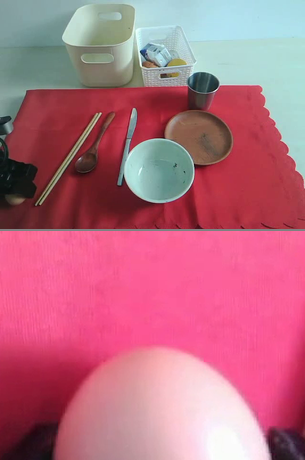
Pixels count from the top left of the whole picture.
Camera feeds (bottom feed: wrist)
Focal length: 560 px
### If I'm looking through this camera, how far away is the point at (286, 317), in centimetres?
Roughly 12.8 centimetres.

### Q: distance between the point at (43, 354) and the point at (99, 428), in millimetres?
About 30 millimetres.

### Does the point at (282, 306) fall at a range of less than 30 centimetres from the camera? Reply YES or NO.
YES.

